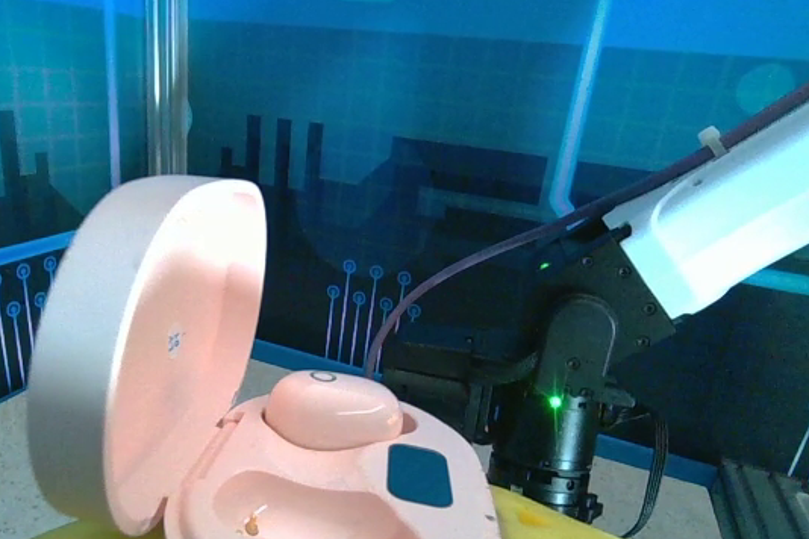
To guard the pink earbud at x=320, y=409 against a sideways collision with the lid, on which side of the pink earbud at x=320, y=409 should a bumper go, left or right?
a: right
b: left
b: left
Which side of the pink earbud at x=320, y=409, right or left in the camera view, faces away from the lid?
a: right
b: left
a: right
